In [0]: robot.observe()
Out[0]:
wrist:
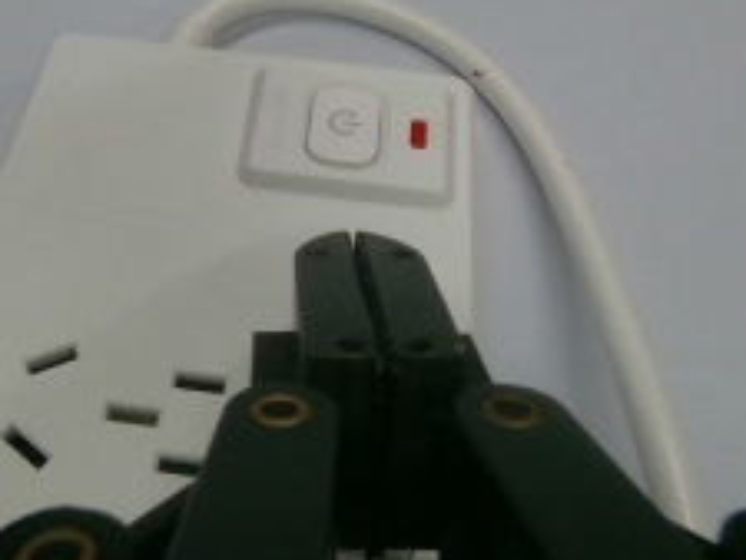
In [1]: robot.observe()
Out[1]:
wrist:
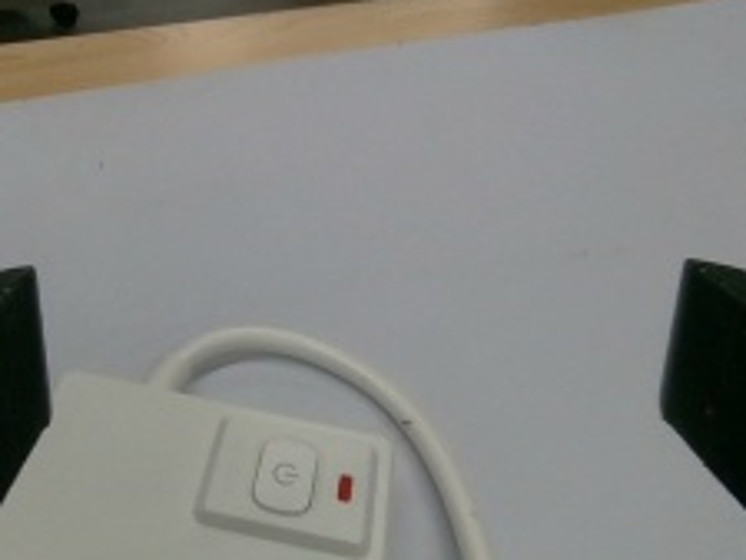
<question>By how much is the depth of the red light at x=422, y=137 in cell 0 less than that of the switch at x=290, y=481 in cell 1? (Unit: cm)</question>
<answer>3.0 centimeters</answer>
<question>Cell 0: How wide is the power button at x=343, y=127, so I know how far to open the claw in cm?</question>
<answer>1.3 centimeters</answer>
